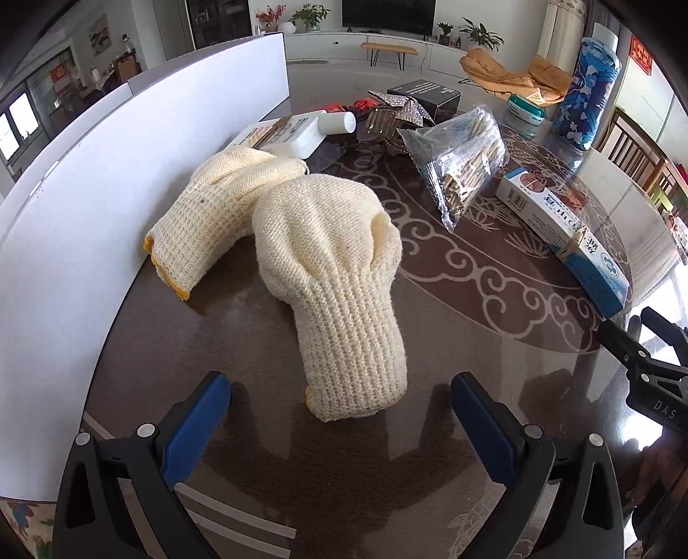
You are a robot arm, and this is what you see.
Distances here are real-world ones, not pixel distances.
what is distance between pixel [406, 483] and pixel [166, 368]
0.136 m
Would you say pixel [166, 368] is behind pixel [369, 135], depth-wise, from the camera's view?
no
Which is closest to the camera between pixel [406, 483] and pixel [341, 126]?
pixel [406, 483]
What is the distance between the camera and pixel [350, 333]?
0.093 m
